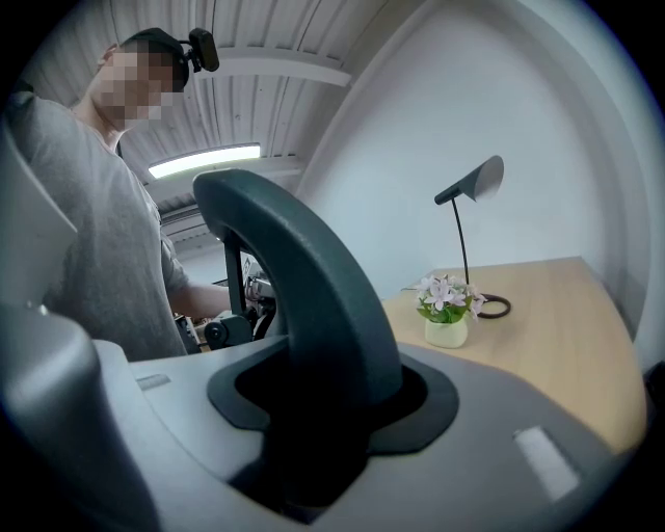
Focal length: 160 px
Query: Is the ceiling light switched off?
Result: No, it's on
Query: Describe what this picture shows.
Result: A wide-angle view past a dark curved gripper part shows a person in a grey T-shirt and a cap with a device mounted on it, beside a table holding a lamp and a small pot of pale flowers.
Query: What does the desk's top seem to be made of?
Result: Light-coloured wood
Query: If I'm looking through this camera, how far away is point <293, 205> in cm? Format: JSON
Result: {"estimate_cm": 7}
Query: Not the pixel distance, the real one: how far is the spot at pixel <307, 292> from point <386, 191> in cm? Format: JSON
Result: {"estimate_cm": 151}
